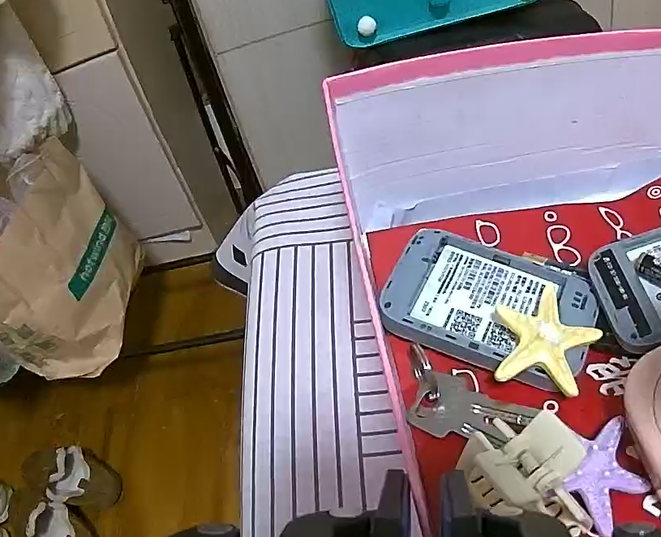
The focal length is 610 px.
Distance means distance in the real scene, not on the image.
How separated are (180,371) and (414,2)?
0.764 metres

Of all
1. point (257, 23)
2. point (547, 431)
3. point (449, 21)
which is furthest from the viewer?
point (257, 23)

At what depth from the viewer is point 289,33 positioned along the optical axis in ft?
3.012

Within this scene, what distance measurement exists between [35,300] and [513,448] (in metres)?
0.849

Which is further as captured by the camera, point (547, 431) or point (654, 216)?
point (654, 216)

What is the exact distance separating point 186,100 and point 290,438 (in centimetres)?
105.3

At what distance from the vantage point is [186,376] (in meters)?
1.116

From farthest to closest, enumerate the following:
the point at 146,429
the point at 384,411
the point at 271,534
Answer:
the point at 146,429 > the point at 384,411 > the point at 271,534

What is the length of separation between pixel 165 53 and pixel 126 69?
0.130 meters

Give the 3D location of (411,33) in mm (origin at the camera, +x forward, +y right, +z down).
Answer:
(779, 100, -318)

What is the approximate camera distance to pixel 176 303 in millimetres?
1237

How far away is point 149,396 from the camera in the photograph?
1.109 m

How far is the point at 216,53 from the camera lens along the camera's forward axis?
0.930 metres

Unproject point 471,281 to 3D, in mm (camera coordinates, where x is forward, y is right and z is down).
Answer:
(281, 66, 6)

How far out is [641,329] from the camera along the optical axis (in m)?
0.242

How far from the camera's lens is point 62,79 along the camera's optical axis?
3.296ft

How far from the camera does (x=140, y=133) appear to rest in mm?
1111

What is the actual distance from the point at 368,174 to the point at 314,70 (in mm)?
716

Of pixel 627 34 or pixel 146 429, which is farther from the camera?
pixel 146 429

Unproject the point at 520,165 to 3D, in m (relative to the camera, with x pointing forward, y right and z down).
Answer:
(0.309, 0.098, -0.056)

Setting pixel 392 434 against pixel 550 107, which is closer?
pixel 392 434

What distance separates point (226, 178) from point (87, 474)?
0.705 metres

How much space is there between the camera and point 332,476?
25.3cm
